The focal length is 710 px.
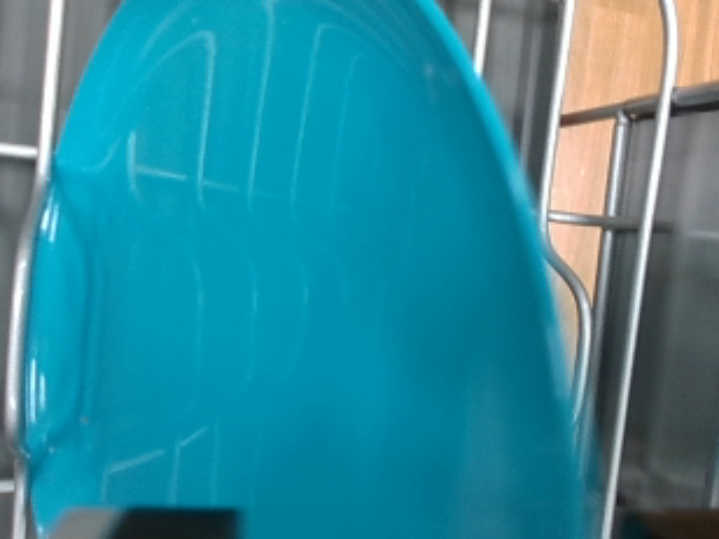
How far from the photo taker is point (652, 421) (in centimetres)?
21.3

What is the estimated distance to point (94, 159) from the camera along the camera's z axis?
182 millimetres

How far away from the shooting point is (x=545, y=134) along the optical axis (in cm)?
26.2

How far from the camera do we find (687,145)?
0.210 m

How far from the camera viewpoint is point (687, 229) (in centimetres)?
20.7

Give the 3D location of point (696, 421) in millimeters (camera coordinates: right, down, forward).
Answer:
(93, 42, 196)

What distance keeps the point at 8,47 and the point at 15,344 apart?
0.093 meters

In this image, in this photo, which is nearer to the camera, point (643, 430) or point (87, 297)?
point (87, 297)

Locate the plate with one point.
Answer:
[290, 269]

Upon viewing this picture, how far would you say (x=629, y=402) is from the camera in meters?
0.222

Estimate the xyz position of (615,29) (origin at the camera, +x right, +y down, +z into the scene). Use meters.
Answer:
(0.108, -0.102, 0.302)

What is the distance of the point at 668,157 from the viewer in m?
0.217

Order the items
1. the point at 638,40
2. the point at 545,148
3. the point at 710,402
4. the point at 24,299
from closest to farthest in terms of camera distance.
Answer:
the point at 24,299 → the point at 710,402 → the point at 545,148 → the point at 638,40

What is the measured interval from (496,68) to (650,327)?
104mm

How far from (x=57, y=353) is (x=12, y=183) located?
2.06 inches

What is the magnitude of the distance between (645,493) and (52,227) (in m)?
0.184

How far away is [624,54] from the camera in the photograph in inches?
11.98

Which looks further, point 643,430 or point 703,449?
point 643,430
